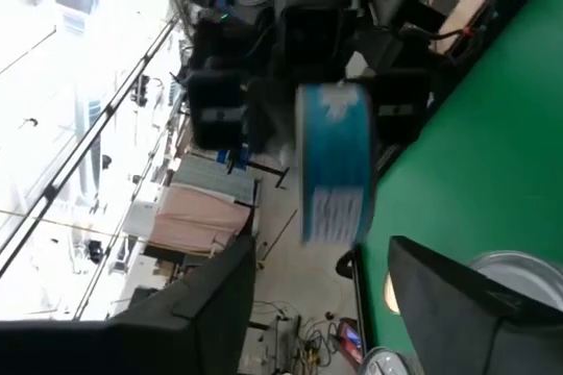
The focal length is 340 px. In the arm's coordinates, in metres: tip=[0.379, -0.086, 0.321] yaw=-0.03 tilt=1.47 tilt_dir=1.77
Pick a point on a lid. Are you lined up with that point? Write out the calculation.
Lid: at (511, 267)
Spot straight below the gripper: right of the picture
Offset right in the picture ~ 0.000 m
Offset up in the picture ~ 0.033 m
Picture right, in the arm's axes = (cos(yaw), sin(yaw)) = (cos(-0.03), sin(-0.03)) = (1.000, -0.030)
Picture up, in the arm's axes = (-sin(yaw), cos(yaw)) = (0.030, 1.000)
Move = offset right * picture right + offset up * picture up = 0.000 * (1.000, -0.030) + 0.033 * (0.030, 1.000) = (0.001, 0.033) m
Target = tip + move = (0.379, -0.086) + (0.001, 0.033) = (0.380, -0.053) m
Length of the move = sqrt(0.001**2 + 0.033**2) = 0.033 m
Lined up (within 0.02 m)? 0.033 >= 0.02, so no
